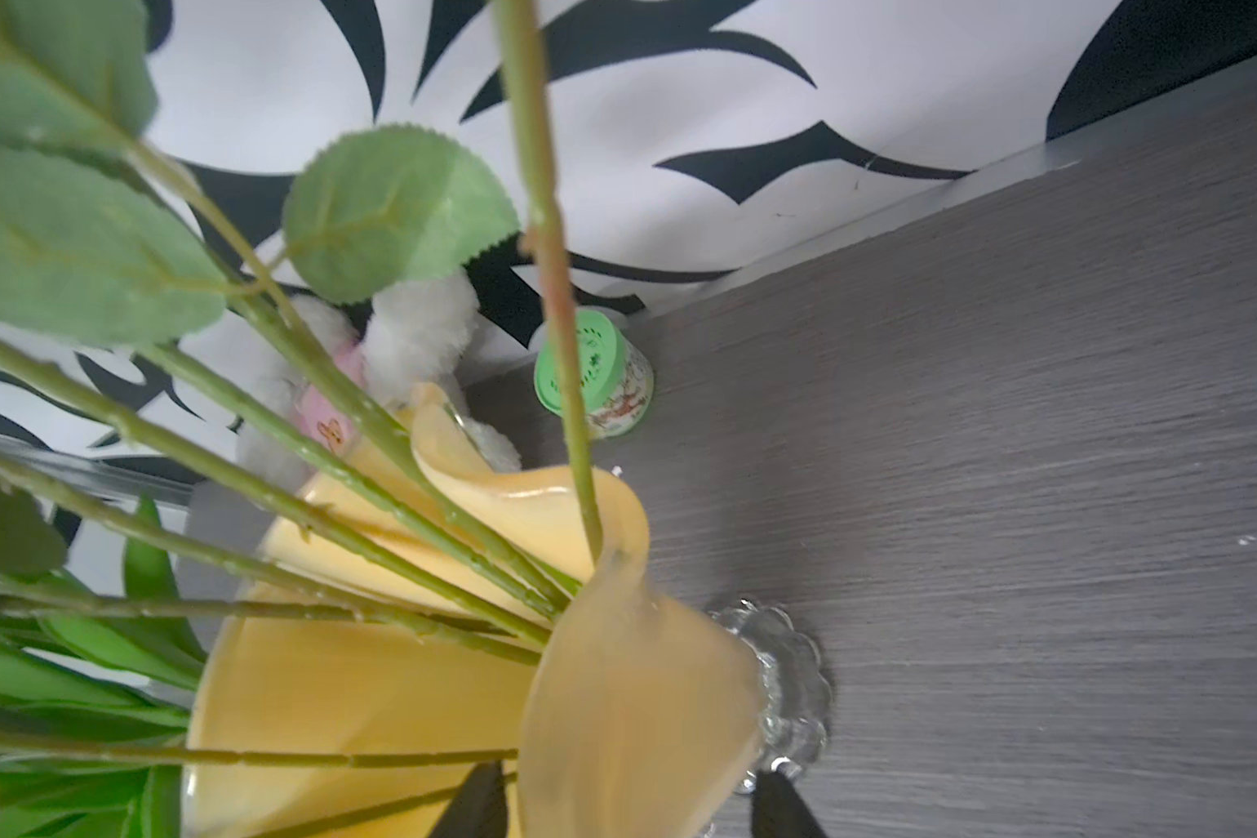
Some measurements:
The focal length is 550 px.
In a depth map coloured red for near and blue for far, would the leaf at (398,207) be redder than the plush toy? yes
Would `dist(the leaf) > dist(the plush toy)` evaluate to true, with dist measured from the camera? no
